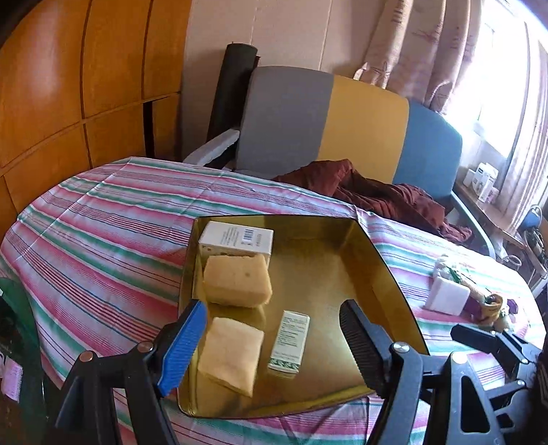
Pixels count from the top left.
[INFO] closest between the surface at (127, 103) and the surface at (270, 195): the surface at (270, 195)
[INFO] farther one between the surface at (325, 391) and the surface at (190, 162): the surface at (190, 162)
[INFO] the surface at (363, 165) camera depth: 37 inches
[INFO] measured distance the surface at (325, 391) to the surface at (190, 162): 27 inches
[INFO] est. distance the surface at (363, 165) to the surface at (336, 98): 13 inches
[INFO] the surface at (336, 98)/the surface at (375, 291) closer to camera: the surface at (375, 291)
